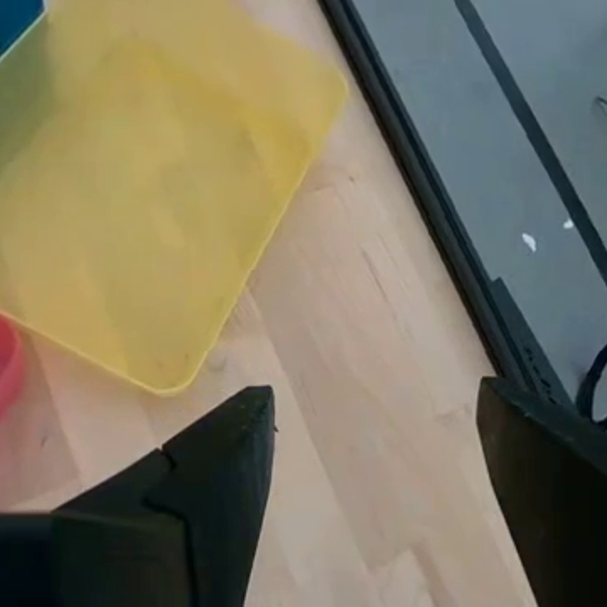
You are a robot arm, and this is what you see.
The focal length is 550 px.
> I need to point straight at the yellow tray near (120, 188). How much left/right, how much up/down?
left 0.152m, then up 0.000m
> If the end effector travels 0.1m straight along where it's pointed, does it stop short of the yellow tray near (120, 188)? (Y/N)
Y
